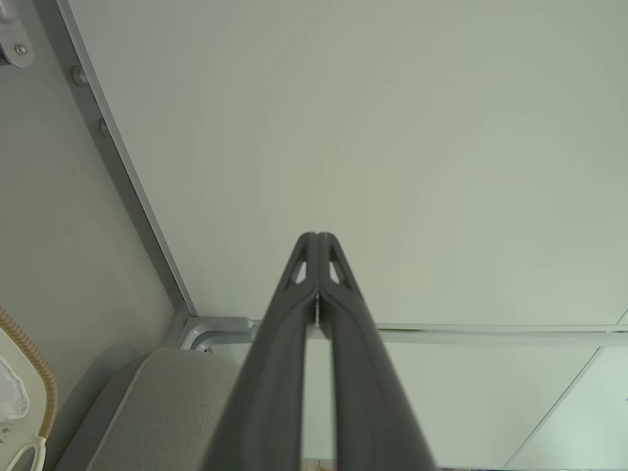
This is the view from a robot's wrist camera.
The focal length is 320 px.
Tell me which of point <118, 235> and point <146, 375> sits nearer to the lens.
a: point <146, 375>
b: point <118, 235>
a
Of point <514, 276> and point <619, 441>, is the latter farther from the camera?
a: Yes
b: No
a
Give me the range from the camera to point <278, 140>.
a: 93 in
b: 23 in
c: 46 in
b
Find the depth of point <538, 153>.
a: 22 in
b: 43 in
a
need distance point <619, 441> to point <278, 140>
a: 62 in
b: 32 in
a
depth from camera for point <548, 261>
a: 7 in
b: 14 in
c: 52 in
d: 27 in
d
Tell me the distance between point <514, 276> and point <548, 261>.
a: 6 in
b: 13 in
c: 1 in
d: 3 in
d
Using depth, how far is point <538, 153> from point <118, 235>?
a: 56 in
b: 21 in
c: 13 in
d: 34 in
d
